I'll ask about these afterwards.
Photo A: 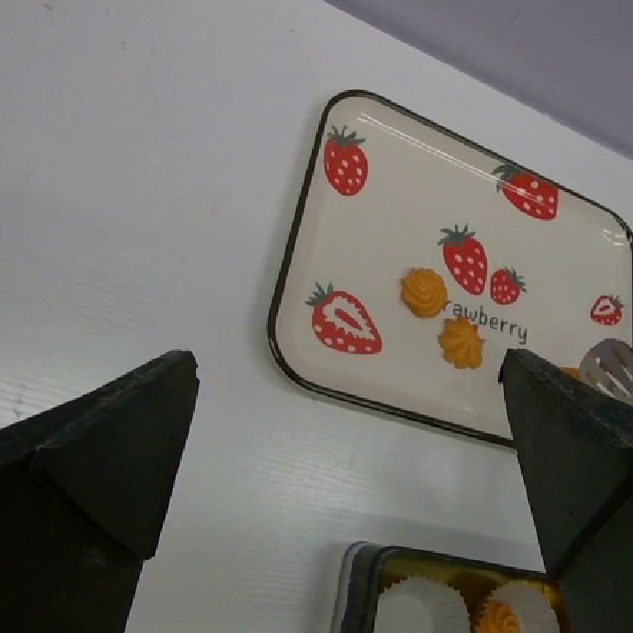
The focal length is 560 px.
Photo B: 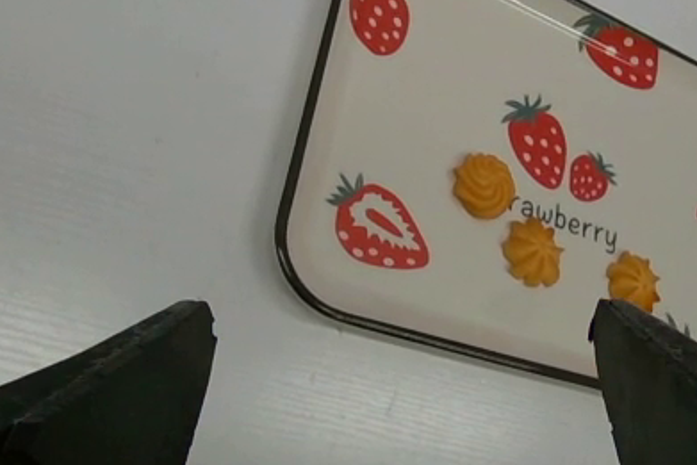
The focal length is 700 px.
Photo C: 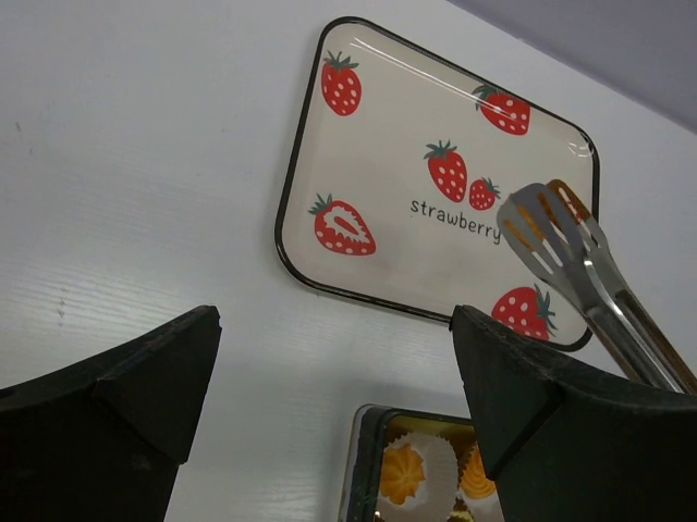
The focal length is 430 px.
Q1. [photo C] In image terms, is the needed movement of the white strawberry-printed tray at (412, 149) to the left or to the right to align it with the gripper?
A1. left

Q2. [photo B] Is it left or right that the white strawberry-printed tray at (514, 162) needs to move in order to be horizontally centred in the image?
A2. left

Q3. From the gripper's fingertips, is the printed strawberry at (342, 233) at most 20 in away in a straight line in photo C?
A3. yes

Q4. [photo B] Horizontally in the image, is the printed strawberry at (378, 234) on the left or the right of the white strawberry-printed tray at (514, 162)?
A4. left

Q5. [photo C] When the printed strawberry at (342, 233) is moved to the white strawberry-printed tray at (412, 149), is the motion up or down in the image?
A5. up

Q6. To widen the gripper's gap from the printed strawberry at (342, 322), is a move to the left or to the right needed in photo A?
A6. right

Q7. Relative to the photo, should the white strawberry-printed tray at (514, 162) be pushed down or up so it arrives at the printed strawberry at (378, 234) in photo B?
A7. down

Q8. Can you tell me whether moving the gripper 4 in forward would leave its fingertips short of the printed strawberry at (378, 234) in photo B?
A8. yes

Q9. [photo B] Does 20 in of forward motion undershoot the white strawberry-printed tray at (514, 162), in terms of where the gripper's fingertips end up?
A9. no

